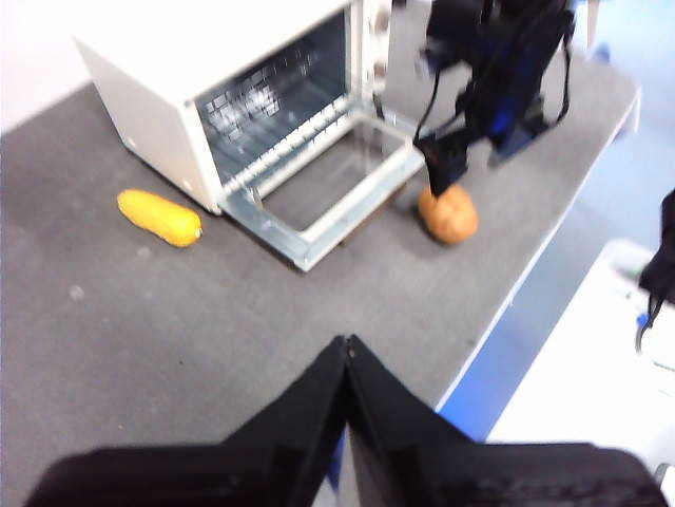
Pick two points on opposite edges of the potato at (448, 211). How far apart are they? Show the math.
Real size ~ 6.9 cm
Edge pixels: (423, 224), (472, 200)
Size in the image = sqrt((472 - 423)**2 + (224 - 200)**2) = 55 px
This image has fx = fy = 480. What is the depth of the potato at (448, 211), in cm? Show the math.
Distance = focal length * real size / size in the image = 480 * 6.9 / 55 = 60.2 cm
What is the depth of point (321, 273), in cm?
60.5
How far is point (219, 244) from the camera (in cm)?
63.1
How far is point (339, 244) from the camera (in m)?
0.630
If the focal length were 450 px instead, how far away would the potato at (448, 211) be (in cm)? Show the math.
Distance = focal length * real size / size in the image = 450 * 6.9 / 55 = 56.5 cm
